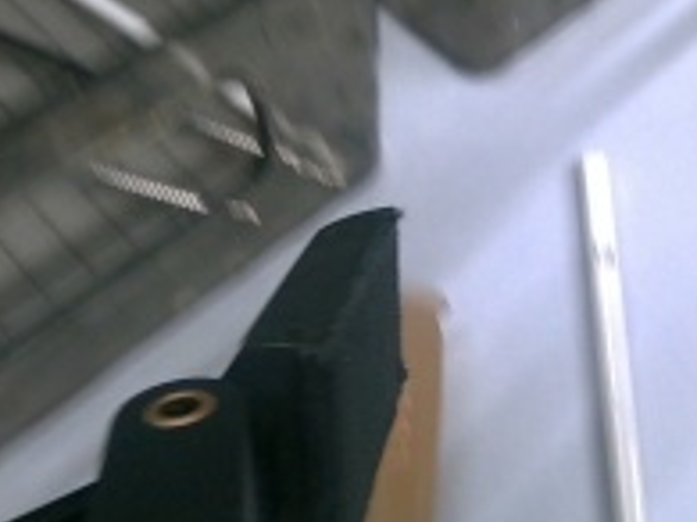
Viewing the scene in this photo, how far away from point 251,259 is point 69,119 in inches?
2.81

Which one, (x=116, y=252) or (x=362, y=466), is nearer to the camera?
(x=362, y=466)

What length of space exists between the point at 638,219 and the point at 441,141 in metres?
0.06

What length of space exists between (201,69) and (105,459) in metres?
0.08

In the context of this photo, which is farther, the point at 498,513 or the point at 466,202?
the point at 466,202

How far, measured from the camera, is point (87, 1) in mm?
227

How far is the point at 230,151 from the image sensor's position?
0.494ft

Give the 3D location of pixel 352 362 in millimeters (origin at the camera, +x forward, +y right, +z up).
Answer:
(79, 1, -10)

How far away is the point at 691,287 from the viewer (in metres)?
0.18

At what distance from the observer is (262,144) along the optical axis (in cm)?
15.4

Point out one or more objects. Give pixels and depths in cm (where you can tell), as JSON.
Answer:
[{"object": "white stick", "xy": [613, 398], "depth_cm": 16.6}, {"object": "tan wooden handle", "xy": [398, 473]}]

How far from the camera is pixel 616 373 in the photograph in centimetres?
17.0

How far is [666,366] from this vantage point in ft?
0.56

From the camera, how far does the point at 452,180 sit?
198 mm

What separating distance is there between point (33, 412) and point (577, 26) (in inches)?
6.72

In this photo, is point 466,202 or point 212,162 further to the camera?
point 466,202

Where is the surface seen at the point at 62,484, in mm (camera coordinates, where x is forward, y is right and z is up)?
(168, -54, -43)

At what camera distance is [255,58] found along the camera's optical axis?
0.443 feet
